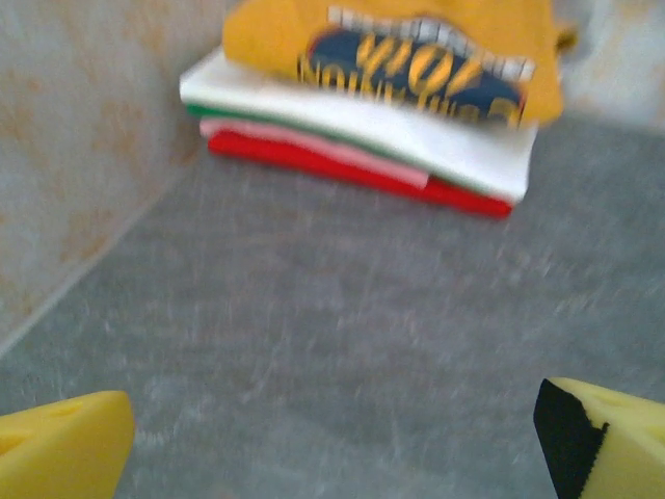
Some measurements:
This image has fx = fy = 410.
quick check: the spot at x=31, y=405 or the spot at x=283, y=174 closer to cam?
[A] the spot at x=283, y=174
[B] the spot at x=31, y=405
B

depth of the spot at x=487, y=483
[A] 1.8 inches
[B] 3.7 inches
[C] 7.9 inches
C

The spot at x=30, y=176 vs the spot at x=210, y=32, which is nearer the lens?
[A] the spot at x=210, y=32
[B] the spot at x=30, y=176
B

